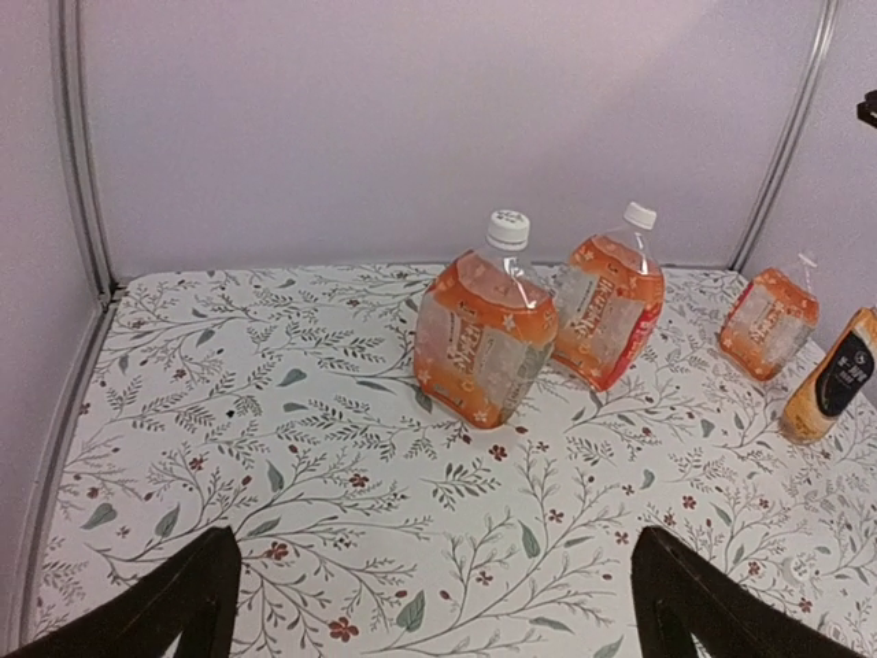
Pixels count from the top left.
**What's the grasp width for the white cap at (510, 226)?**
30 millimeters.

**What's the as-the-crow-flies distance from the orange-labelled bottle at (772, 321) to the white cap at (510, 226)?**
460 millimeters.

